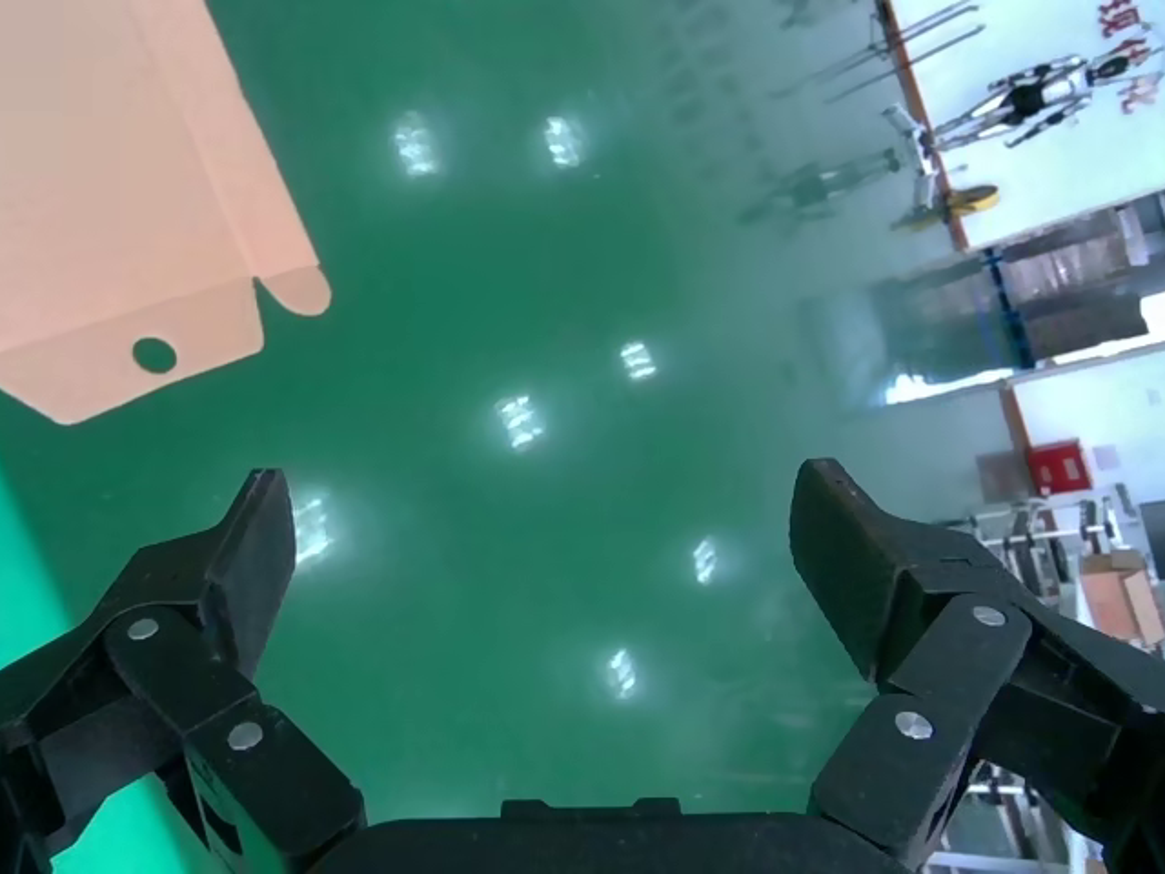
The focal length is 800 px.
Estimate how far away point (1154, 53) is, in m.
4.392
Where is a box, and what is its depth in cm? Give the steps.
Position in the image: (1111, 581)
Endpoints: (1091, 610), (1153, 591)
Apparent span = √((1153 − 1091)² + (610 − 591)²) = 65 px
True span ≈ 32.4 cm
Distance = focal length × true span / apparent span = 800 × 32.4 / 65 = 398.8 cm
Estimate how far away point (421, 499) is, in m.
0.678
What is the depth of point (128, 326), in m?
0.428
